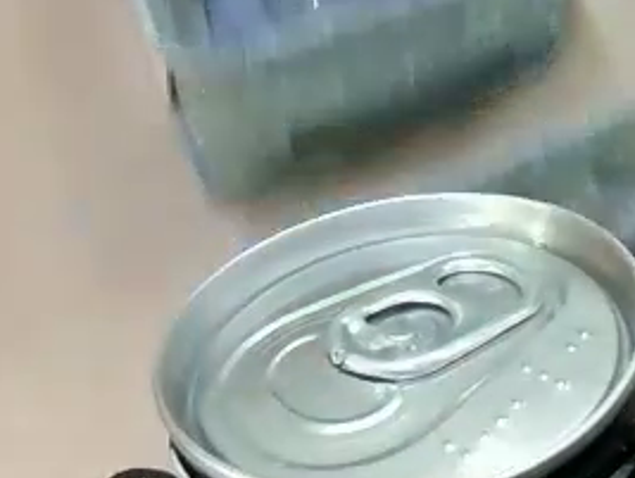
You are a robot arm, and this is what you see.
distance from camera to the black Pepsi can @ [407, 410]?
Roughly 4.3in

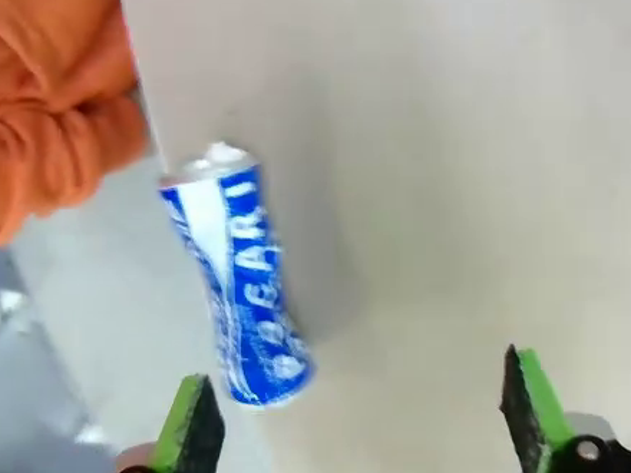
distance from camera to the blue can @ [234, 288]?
Roughly 9.9in

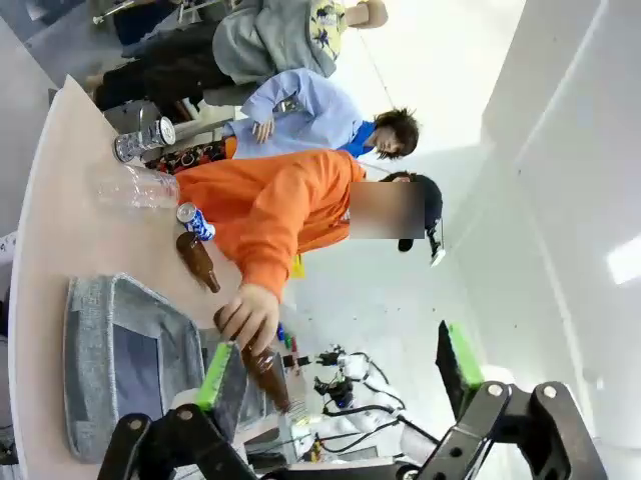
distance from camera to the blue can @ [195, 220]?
Roughly 33.3in

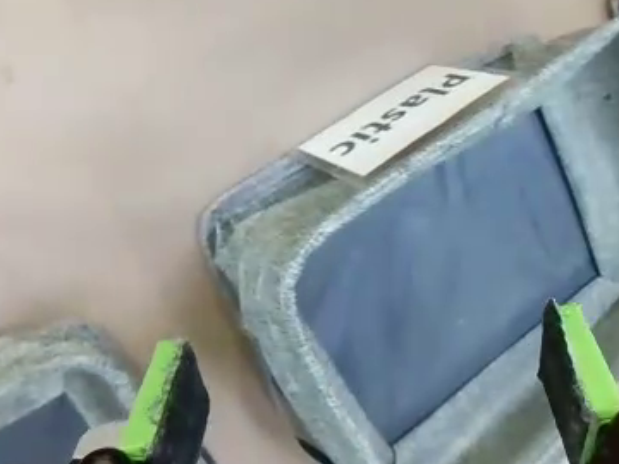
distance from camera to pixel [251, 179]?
Roughly 14.1in

